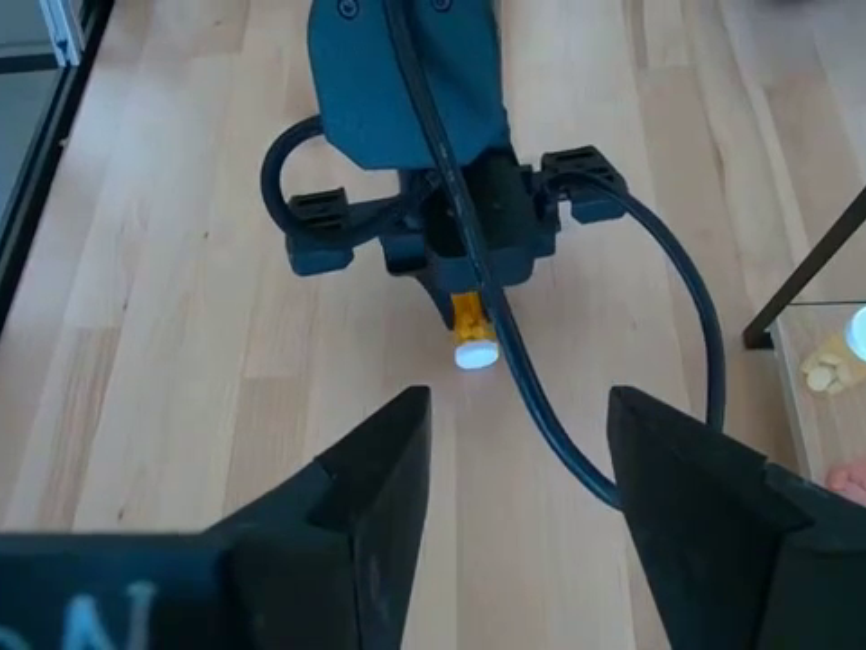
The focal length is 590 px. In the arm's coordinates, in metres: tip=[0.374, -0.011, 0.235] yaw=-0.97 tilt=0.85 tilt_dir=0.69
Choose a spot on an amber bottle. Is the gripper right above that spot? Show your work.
Amber bottle: pixel (469, 327)
Going straight down, the gripper lands at: (527, 558)
Offset right in the image: about -0.028 m
Offset up in the image: about 0.124 m
Image right, in the arm's axes = (cos(yaw), sin(yaw)) = (cos(-0.97), sin(-0.97)) = (0.565, -0.825)
Image up, in the arm's axes = (-sin(yaw), cos(yaw)) = (0.825, 0.565)
Move = offset right * image right + offset up * image up = -0.028 * (0.565, -0.825) + 0.124 * (0.825, 0.565) = (0.086, 0.093) m
Target = tip + move = (0.374, -0.011) + (0.086, 0.093) = (0.460, 0.082) m
Distance to move = sqrt(0.086^2 + 0.093^2) = 0.127 m
Lined up (within 0.02 m)? 0.127 >= 0.02, so no
